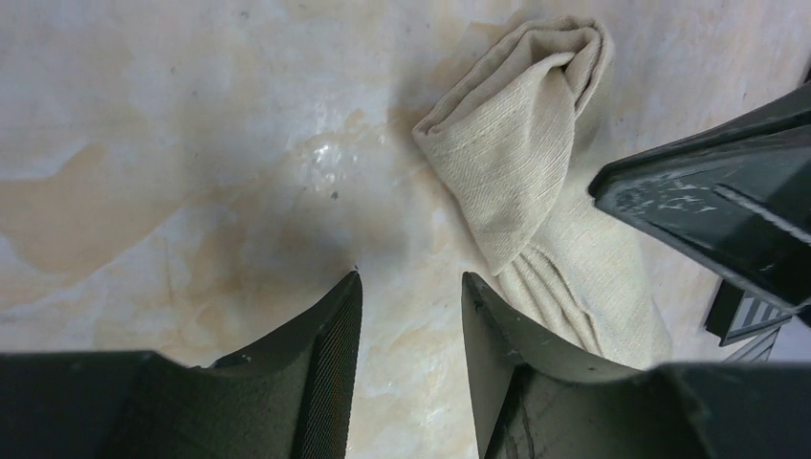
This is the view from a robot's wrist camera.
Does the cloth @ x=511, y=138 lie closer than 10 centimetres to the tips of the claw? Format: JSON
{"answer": true}

